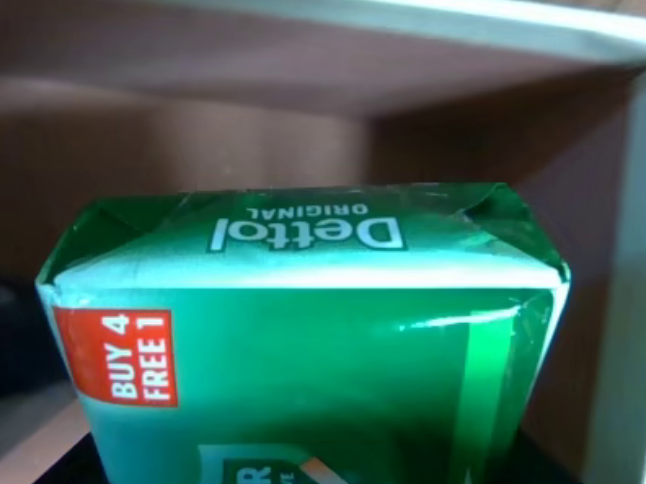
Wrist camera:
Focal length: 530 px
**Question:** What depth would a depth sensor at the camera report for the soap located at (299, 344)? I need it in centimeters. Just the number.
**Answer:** 5.2

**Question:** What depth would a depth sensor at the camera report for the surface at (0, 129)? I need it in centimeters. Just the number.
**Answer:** 15.0

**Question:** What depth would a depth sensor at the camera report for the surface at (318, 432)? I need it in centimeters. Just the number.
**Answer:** 5.7

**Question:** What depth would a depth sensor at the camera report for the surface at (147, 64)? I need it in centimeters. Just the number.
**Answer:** 11.9

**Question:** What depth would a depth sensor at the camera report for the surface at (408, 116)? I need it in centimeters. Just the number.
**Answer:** 14.5

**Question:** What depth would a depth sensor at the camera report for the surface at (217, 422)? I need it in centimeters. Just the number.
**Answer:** 5.6

